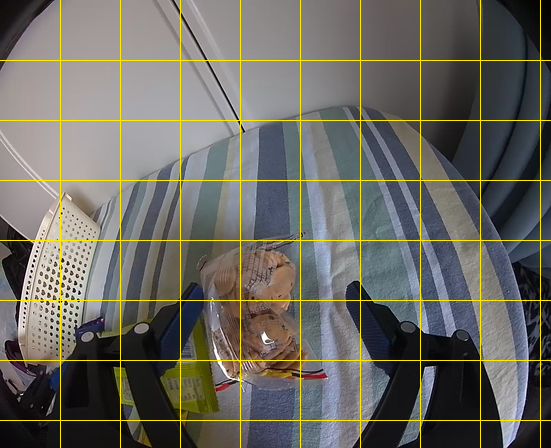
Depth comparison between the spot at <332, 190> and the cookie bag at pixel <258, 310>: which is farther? spot at <332, 190>
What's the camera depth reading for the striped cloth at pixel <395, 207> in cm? 15.0
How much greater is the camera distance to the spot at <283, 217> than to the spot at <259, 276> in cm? 5.9
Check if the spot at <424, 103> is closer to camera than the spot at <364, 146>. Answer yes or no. no
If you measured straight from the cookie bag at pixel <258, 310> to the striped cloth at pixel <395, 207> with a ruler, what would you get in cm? 12.8
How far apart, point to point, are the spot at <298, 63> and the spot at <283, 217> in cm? 18.4
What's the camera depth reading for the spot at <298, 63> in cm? 19.3
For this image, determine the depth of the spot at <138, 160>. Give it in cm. 27.6
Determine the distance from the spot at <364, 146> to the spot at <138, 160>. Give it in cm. 31.9
